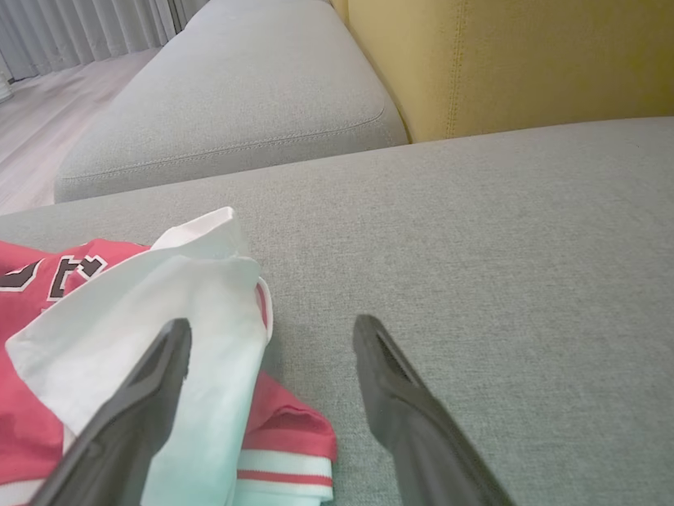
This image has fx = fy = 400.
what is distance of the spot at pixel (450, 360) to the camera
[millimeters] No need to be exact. 203
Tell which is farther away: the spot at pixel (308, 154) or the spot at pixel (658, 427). spot at pixel (308, 154)
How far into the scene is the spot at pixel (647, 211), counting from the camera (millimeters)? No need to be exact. 290
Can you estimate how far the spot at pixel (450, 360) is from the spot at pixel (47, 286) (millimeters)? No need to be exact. 223
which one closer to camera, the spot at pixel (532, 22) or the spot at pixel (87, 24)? spot at pixel (532, 22)
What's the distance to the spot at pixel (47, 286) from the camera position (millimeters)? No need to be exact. 205
